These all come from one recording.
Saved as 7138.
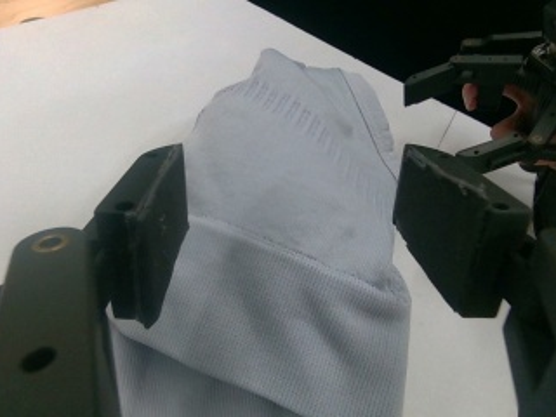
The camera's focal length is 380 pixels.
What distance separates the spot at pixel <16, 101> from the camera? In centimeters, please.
28.0 cm
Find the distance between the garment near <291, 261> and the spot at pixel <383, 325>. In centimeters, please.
4.3 cm
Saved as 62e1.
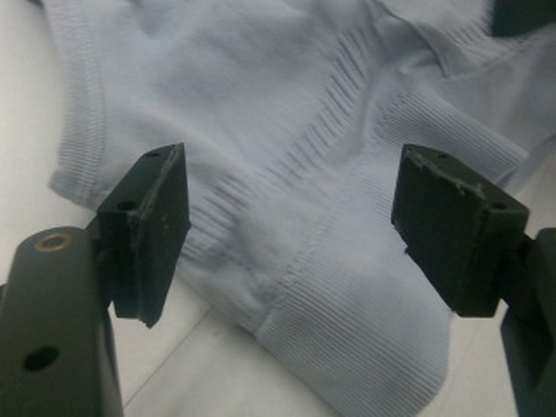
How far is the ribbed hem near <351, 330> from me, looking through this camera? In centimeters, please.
13.6 cm
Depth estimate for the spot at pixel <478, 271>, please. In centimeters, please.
8.4 cm
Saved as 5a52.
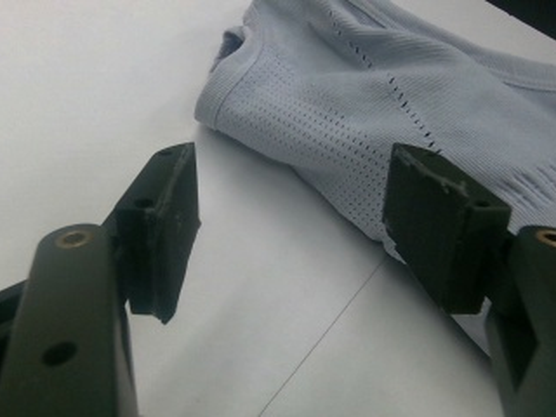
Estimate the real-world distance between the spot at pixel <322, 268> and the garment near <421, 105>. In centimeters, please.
9.3 cm
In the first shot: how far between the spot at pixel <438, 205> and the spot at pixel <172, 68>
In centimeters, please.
33.8 cm
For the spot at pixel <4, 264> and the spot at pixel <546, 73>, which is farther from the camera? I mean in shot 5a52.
the spot at pixel <546, 73>
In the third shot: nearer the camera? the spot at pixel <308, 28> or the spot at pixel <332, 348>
the spot at pixel <332, 348>
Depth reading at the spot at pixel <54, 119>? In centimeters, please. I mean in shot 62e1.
17.9 cm
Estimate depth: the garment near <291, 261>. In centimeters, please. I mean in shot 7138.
14.7 cm
